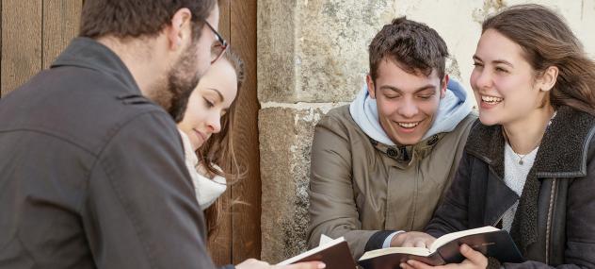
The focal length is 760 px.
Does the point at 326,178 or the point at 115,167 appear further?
the point at 326,178

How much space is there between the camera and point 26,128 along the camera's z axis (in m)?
1.17

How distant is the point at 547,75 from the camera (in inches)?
90.8

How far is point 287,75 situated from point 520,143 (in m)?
0.90

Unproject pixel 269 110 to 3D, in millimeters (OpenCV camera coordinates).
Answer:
(-106, -90, 2900)

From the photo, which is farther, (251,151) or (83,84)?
(251,151)

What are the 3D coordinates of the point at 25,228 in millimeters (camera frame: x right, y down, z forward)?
(-410, 142, 1148)

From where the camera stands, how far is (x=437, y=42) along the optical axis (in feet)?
8.82

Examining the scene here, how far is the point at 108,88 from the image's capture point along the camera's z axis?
47.4 inches

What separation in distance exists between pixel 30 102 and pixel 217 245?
178 cm

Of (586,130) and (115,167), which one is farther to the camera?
(586,130)

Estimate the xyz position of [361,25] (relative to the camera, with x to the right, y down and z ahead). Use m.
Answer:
(0.24, -0.41, 2.90)

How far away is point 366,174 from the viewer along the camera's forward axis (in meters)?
2.68

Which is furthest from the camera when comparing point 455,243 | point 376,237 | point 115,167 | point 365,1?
point 365,1

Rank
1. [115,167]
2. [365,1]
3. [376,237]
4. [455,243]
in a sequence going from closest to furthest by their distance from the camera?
[115,167]
[455,243]
[376,237]
[365,1]

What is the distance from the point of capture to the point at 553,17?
2328mm

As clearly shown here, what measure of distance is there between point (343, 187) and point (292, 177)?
0.27m

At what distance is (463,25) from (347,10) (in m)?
0.57

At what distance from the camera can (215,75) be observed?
2.37 metres

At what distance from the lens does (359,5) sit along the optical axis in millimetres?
2879

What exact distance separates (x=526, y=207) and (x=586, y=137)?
26 centimetres

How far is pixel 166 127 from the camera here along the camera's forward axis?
1169mm

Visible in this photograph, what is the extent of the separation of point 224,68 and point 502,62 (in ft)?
2.81
